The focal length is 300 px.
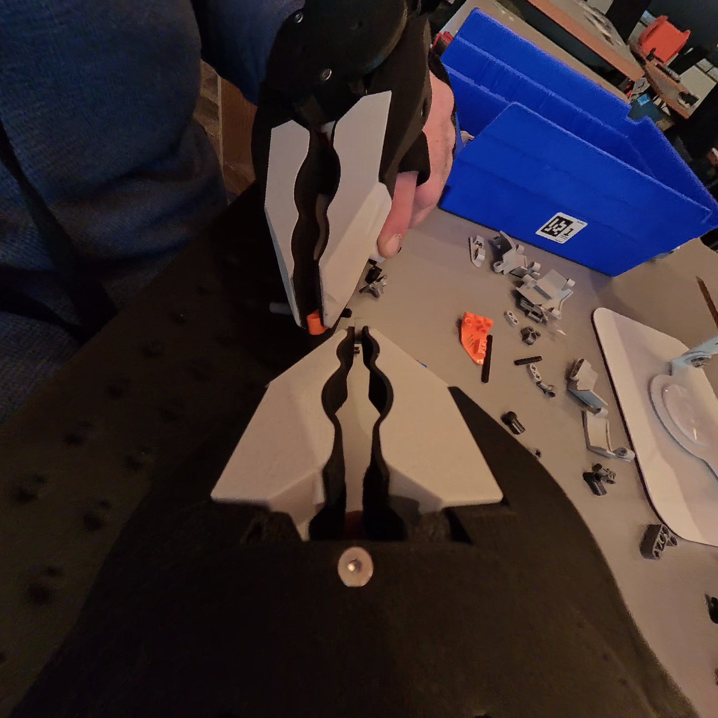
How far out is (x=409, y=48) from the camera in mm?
127

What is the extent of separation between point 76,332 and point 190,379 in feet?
0.200

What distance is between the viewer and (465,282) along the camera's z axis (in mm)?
280

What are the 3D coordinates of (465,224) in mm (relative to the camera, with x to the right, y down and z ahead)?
(115, -144, 323)

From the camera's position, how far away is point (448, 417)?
84 mm

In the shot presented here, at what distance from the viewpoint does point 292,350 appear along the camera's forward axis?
6.59 inches

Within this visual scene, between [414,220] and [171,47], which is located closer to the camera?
[171,47]

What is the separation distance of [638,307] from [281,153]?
0.456m

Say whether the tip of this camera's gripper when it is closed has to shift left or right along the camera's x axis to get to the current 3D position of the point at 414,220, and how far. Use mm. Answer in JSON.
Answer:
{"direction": "right", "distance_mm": 37}

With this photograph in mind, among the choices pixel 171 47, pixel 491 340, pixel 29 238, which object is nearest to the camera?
pixel 29 238

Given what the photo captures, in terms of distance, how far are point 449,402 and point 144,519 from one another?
78 mm

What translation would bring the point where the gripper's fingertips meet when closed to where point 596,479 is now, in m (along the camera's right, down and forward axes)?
(0.172, 0.103, 0.067)

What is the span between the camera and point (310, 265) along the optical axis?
14.5 centimetres

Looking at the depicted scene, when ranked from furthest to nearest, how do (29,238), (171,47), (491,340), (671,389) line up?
(671,389), (491,340), (171,47), (29,238)

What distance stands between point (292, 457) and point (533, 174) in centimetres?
32.8

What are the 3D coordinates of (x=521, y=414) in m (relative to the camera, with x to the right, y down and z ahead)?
(0.125, 0.043, 0.232)

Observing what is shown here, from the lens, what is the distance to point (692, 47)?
397.1 cm

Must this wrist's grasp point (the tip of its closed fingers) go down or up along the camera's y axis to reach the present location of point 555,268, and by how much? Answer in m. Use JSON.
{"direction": "up", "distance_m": 0.090}

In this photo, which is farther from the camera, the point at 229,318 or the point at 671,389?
the point at 671,389

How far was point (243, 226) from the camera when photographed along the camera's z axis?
19.1 centimetres

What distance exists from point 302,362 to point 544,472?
0.077 meters

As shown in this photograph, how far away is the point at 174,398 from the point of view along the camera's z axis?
0.444ft

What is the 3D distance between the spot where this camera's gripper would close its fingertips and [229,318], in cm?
7.1

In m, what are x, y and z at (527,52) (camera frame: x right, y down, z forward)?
(0.195, -0.353, 0.347)

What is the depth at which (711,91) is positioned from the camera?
175.2 centimetres

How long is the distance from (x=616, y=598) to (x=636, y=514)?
0.257 metres

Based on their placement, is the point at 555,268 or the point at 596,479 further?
the point at 555,268
